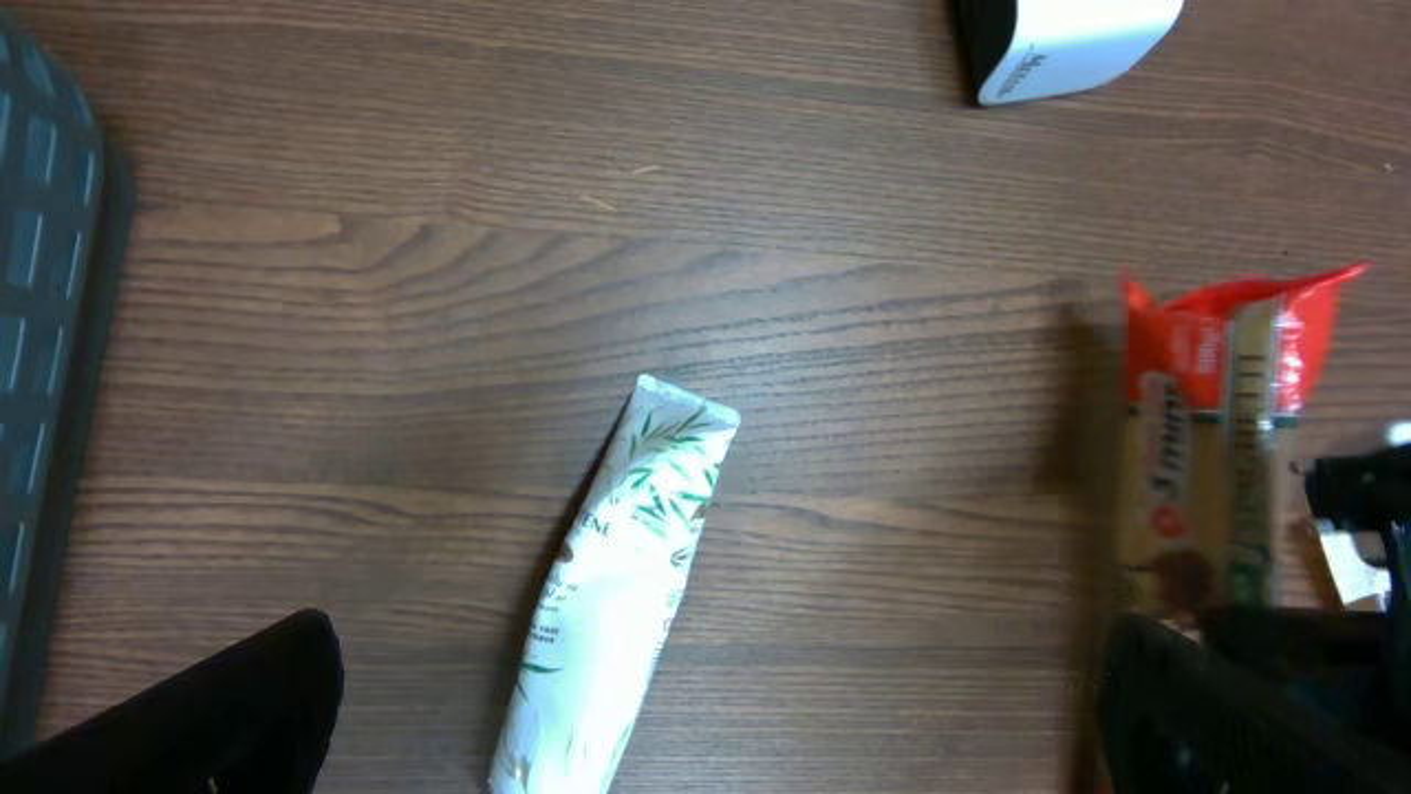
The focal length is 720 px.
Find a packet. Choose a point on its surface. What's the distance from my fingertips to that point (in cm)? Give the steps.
Where the fingertips would meet: at (702, 653), depth ≈ 9.5 cm
Packet: at (609, 598), depth ≈ 29.2 cm
Ahead = object depth - fingertip depth = 29.2 - 9.5 = 19.7 cm
Right of the fingertips ≈ -4.0 cm
Down from the fingertips ≈ 4.7 cm
Straight-line distance = sqrt(ahead^2 + right^2 + down^2) = sqrt(19.7^2 + (-4.0)^2 + 4.7^2) = 20.6 cm
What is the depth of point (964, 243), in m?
0.373
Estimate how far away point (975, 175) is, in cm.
37.6
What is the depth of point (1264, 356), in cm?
26.6
